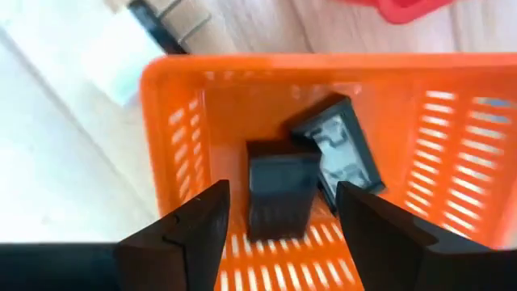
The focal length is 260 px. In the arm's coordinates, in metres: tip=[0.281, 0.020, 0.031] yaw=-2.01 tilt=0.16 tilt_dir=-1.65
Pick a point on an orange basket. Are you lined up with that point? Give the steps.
Orange basket: pixel (186, 96)
Spot straight below the gripper: (276, 175)
Offset right in the picture ≈ -0.038 m
Offset up in the picture ≈ 0.037 m
Picture right, in the arm's axes = (cos(yaw), sin(yaw)) = (cos(-2.01), sin(-2.01)) = (-0.425, -0.905)
Picture up, in the arm's axes = (-sin(yaw), cos(yaw)) = (0.905, -0.425)
Move = offset right × picture right + offset up × picture up = -0.038 × (-0.425, -0.905) + 0.037 × (0.905, -0.425) = (0.050, 0.019) m
New position = tip + move = (0.281, 0.020) + (0.050, 0.019) = (0.331, 0.039) m
Length of the move = √(0.050² + 0.019²) = 0.053 m
Lined up (within 0.02 m)? 0.053 ≥ 0.02, so no
